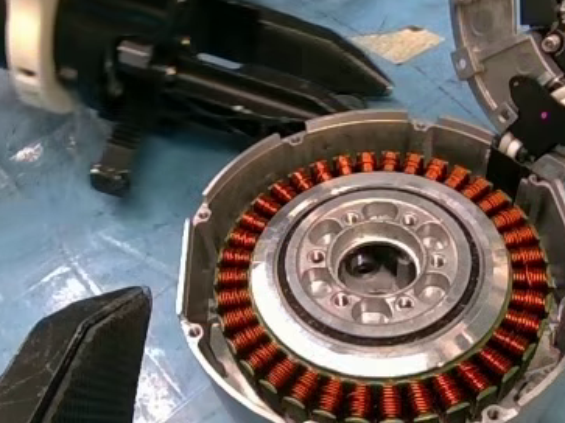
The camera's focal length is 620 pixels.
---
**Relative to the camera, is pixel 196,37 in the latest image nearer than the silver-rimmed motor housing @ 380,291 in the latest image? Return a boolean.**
false

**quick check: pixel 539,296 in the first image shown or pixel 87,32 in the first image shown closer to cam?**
pixel 539,296 in the first image shown

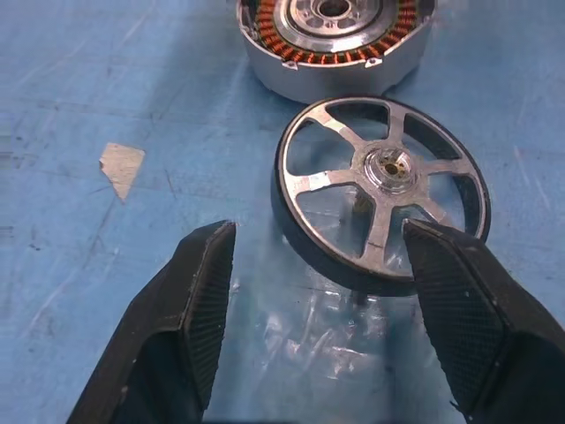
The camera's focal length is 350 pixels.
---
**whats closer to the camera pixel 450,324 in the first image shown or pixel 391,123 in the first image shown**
pixel 450,324 in the first image shown

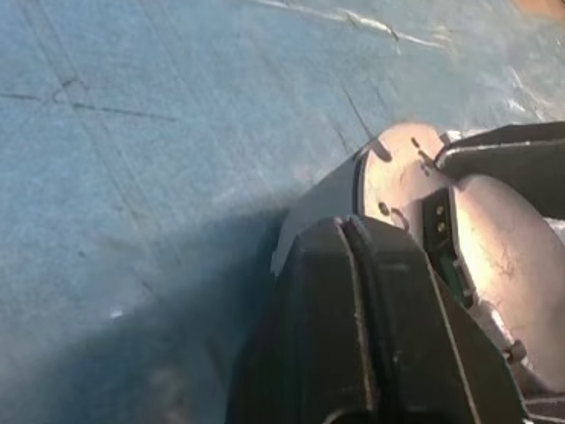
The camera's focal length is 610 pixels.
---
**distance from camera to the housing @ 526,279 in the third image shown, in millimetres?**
127 mm

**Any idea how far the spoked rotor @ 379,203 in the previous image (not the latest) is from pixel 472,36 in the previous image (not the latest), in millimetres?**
121 mm

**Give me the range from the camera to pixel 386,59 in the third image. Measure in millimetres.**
260 mm

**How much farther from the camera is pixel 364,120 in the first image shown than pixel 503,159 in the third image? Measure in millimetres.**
31 mm

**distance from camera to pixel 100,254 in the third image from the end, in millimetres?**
195 mm

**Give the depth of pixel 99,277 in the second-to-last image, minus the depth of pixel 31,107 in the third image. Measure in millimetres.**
36 mm

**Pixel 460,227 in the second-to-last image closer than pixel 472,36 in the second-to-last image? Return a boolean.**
true

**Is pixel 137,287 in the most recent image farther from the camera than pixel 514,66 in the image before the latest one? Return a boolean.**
false

